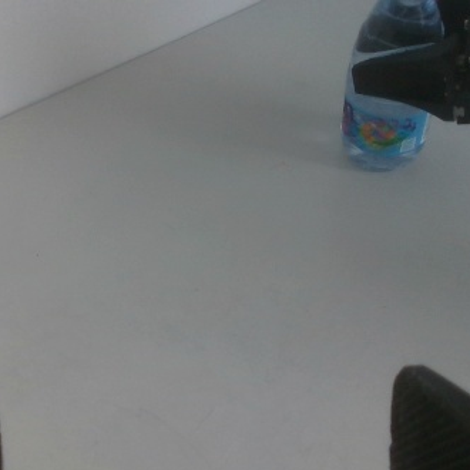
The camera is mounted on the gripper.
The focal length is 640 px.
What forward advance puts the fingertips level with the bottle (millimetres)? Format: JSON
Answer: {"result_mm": 378}
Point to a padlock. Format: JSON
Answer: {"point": null}
